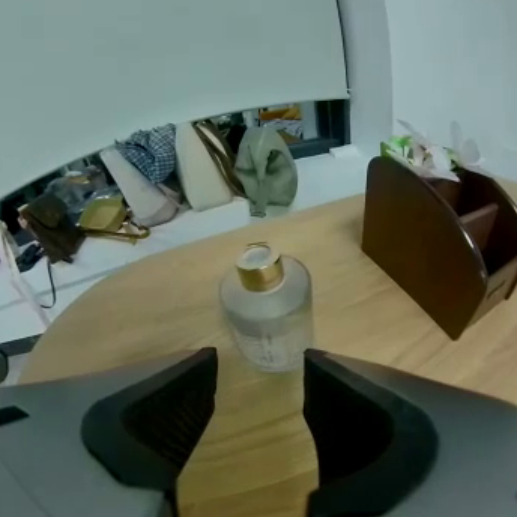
Query: Measure the width of the bottle from the image.
Result: Approximately 5.8cm
